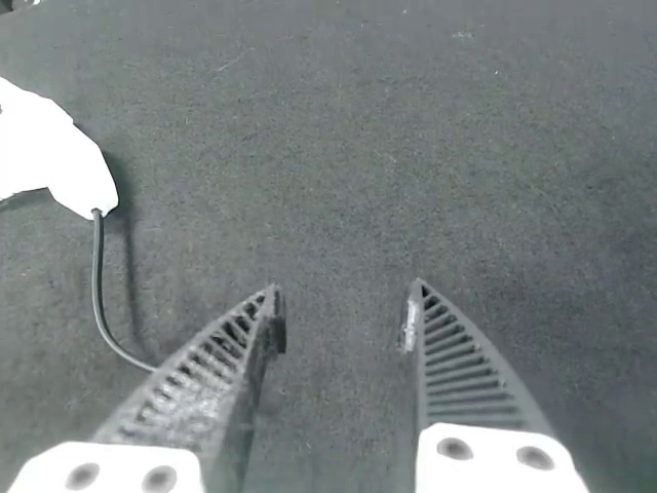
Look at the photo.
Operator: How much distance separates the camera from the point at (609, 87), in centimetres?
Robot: Approx. 23.4 cm.
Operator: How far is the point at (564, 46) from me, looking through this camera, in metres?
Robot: Approx. 0.252 m.
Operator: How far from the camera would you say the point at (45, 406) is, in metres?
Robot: Approx. 0.201 m.
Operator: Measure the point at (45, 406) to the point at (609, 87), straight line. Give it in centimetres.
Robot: Approx. 30.3 cm.
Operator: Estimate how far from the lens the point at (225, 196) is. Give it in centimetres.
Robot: Approx. 24.1 cm.
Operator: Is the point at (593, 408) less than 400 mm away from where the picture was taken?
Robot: Yep.
